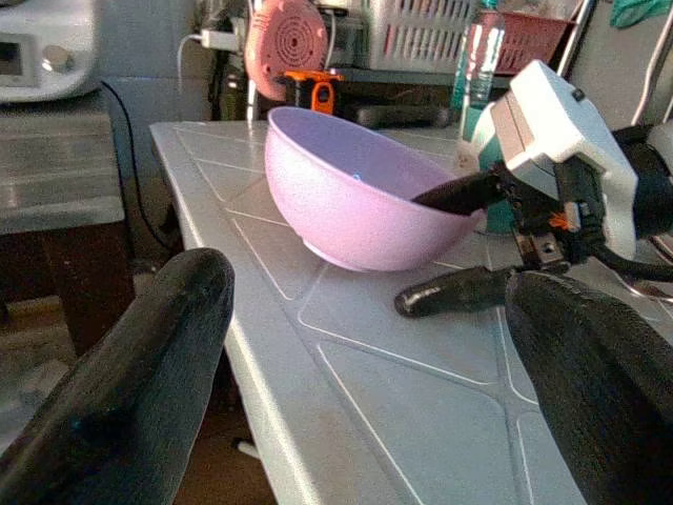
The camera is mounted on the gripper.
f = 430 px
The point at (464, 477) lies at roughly 14.6 cm from the camera.
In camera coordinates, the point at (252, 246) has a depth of 29.4 cm.
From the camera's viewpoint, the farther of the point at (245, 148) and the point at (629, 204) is the point at (245, 148).
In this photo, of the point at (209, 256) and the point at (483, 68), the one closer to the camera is the point at (209, 256).
